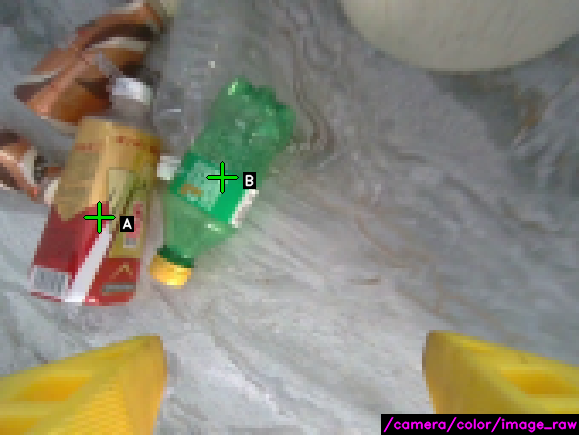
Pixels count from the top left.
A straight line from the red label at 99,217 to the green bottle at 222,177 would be 99 millimeters long.
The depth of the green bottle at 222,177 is 242 millimeters.
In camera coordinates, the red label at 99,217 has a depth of 259 millimeters.
